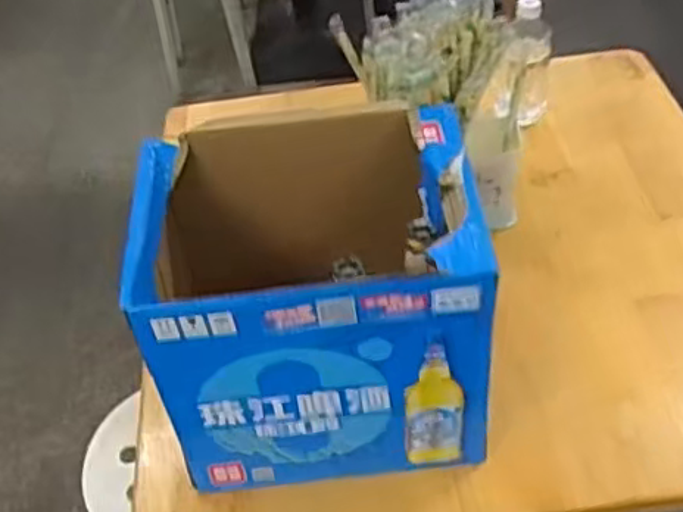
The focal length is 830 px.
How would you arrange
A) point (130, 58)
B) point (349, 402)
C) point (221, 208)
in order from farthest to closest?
1. point (130, 58)
2. point (221, 208)
3. point (349, 402)

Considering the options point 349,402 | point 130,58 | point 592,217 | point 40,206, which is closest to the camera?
point 349,402

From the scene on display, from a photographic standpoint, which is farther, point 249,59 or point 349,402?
point 249,59

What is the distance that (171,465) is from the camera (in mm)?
862

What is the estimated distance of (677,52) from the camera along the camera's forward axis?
239.5 cm

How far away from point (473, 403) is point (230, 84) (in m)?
2.024

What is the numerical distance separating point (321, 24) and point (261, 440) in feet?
6.920

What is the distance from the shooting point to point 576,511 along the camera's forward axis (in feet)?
2.606

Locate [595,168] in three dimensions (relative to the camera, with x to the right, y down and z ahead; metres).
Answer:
(0.337, -0.116, 1.105)

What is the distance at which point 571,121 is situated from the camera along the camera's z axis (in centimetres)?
116.8

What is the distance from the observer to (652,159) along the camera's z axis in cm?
110.5

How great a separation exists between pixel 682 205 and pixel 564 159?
164mm

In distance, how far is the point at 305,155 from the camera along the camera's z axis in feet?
2.690

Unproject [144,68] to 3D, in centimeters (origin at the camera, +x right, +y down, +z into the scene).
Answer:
(-56.7, -54.2, 240.0)

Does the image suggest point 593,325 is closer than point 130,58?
Yes

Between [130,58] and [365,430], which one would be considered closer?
[365,430]

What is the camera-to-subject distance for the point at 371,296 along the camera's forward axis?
656 millimetres

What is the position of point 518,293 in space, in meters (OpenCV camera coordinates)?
(0.213, 0.045, 0.999)

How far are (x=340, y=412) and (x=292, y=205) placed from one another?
0.214m

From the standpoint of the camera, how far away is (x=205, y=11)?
2479mm

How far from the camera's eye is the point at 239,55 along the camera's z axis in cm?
246.5

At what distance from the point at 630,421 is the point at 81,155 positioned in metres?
1.886

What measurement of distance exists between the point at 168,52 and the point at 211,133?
5.665 feet
